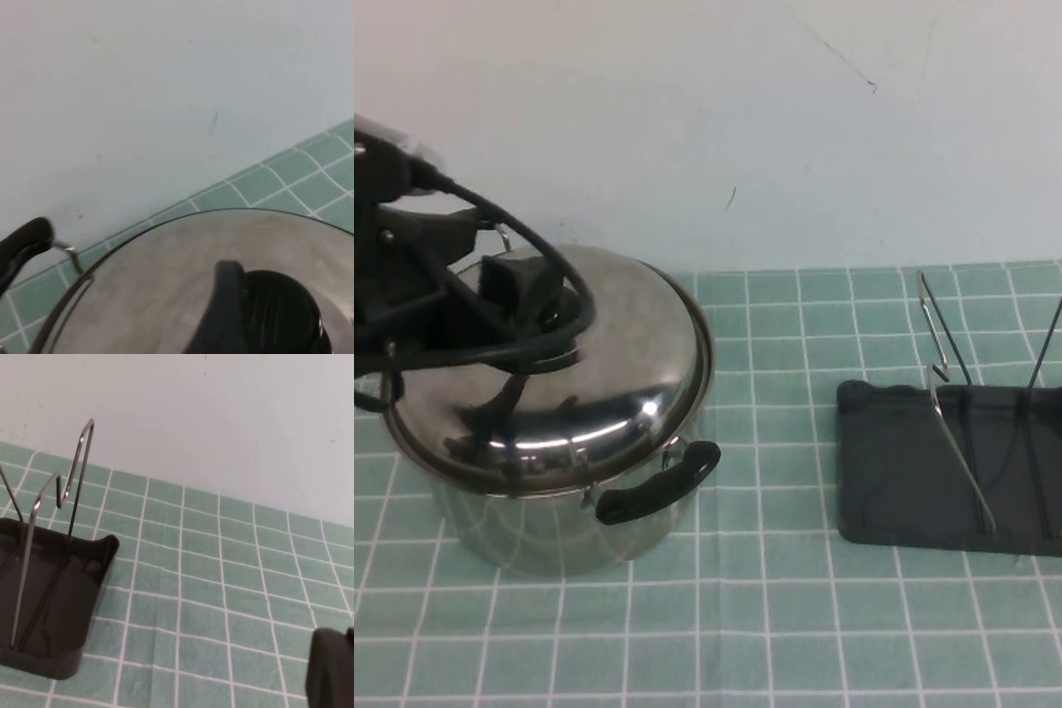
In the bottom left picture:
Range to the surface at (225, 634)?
0.415 metres

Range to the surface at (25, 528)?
0.433 metres

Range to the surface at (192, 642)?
0.396 metres

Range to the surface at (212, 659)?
0.388 metres

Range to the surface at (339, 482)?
0.578 metres

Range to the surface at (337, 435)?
0.535 metres

